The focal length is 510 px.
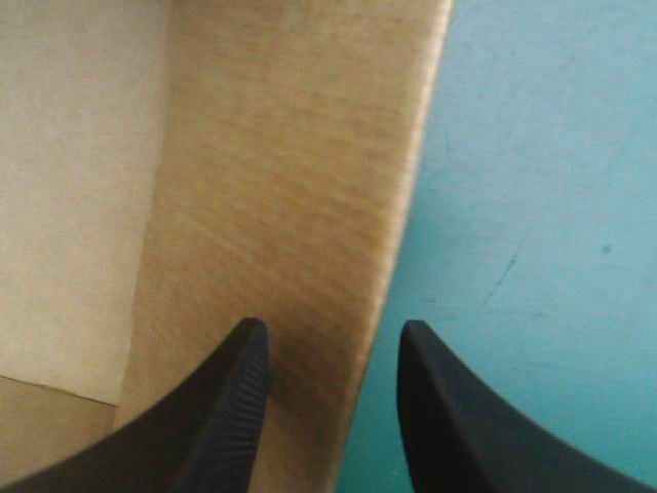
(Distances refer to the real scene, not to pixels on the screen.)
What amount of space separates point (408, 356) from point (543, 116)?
0.133m

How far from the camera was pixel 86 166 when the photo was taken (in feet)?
0.682

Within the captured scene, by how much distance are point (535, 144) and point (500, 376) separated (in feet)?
0.321

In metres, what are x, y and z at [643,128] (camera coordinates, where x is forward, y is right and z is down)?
(0.198, 0.122, -0.036)

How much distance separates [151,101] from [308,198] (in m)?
0.105

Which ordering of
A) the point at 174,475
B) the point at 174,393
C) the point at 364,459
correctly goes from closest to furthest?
the point at 174,475, the point at 174,393, the point at 364,459

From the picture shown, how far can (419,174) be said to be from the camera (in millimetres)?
205

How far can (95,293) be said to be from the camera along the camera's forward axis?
0.712 ft

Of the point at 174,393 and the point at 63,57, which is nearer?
the point at 174,393

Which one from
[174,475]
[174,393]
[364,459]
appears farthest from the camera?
[364,459]

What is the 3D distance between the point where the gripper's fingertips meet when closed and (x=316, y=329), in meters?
0.008

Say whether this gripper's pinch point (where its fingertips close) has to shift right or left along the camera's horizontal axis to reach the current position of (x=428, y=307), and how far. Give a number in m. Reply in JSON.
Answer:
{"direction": "right", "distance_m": 0.041}

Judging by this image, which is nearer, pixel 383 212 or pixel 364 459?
pixel 383 212

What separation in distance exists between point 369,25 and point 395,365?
0.488 ft

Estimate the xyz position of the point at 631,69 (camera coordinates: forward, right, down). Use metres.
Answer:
(0.195, 0.116, -0.058)

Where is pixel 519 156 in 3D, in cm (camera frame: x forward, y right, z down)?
(20.2, 7.6, -2.6)

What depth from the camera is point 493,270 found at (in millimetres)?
210

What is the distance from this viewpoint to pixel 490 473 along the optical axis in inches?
2.50

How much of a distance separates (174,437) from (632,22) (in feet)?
0.692

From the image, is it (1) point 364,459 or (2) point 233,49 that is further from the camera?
(1) point 364,459

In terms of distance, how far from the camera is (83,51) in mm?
200

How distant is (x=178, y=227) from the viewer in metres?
0.188

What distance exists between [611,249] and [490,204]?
0.171 ft

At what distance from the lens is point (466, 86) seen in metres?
0.198

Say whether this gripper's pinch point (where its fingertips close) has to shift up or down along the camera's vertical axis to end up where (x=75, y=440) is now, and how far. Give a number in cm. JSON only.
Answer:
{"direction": "down", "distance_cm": 5.4}

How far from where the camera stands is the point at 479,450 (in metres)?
0.070

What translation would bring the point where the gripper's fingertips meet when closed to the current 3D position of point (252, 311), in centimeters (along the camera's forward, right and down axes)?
(2.5, -2.3, -0.6)
